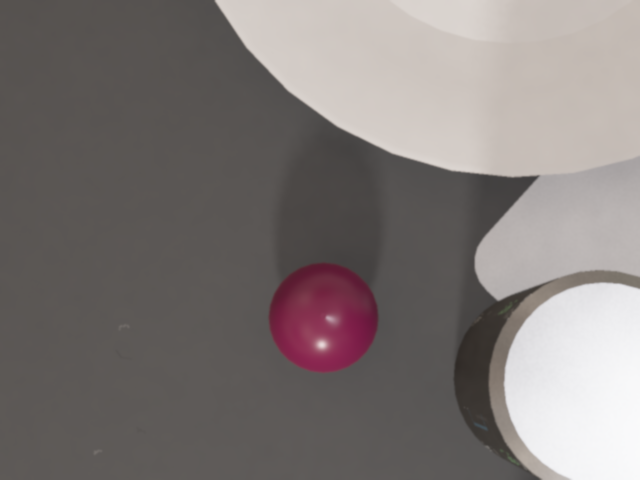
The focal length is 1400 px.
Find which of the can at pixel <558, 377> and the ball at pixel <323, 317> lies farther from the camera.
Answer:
the ball
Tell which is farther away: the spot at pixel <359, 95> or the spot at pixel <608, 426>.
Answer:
the spot at pixel <359, 95>
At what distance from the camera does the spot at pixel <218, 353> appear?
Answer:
0.53 meters
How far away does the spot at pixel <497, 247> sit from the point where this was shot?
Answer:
0.53 meters
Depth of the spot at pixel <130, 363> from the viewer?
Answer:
0.53 meters
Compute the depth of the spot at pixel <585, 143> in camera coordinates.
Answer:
0.51 meters
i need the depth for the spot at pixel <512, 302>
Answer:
0.44 meters
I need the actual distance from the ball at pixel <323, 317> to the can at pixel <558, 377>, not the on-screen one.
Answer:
0.11 meters
